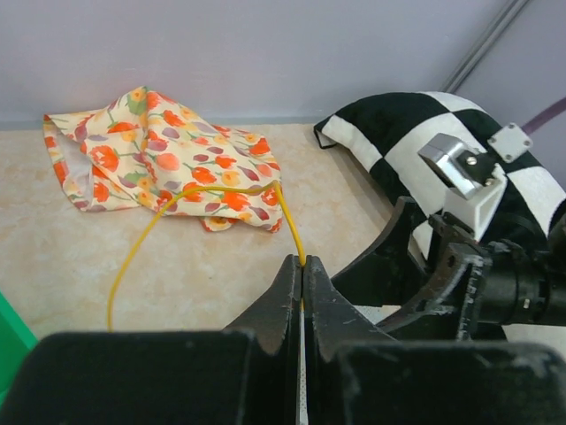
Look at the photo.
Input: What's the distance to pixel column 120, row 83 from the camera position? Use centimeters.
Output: Maybe 63.6 cm.
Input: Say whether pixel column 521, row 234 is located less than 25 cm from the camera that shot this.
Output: No.
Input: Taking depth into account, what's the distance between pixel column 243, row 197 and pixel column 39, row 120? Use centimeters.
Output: About 35.4 cm apart.
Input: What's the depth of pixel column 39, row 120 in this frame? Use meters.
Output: It's about 0.629 m away.
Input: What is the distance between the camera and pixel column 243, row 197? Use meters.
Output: Around 0.592 m.
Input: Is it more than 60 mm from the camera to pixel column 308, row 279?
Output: Yes.
